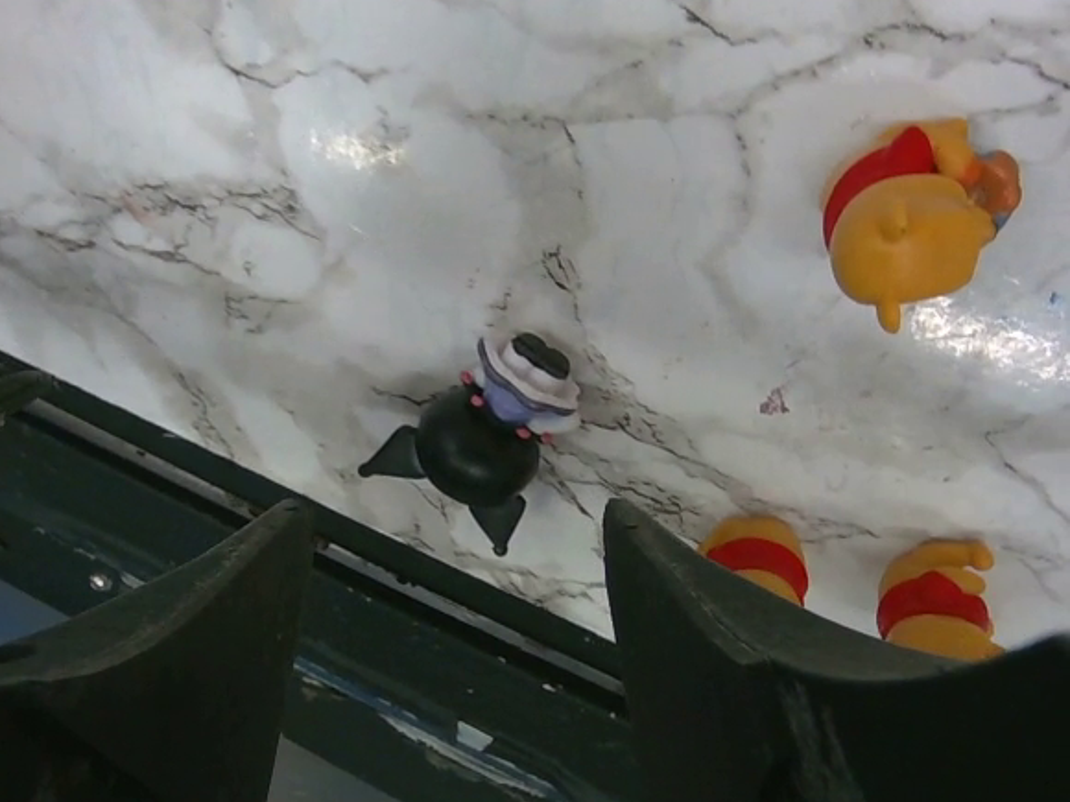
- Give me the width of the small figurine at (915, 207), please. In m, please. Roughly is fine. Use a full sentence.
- The true width of the small figurine at (915, 207) is 0.04 m.
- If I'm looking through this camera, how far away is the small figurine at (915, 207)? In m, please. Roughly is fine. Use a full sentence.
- The camera is separated from the small figurine at (915, 207) by 0.12 m.
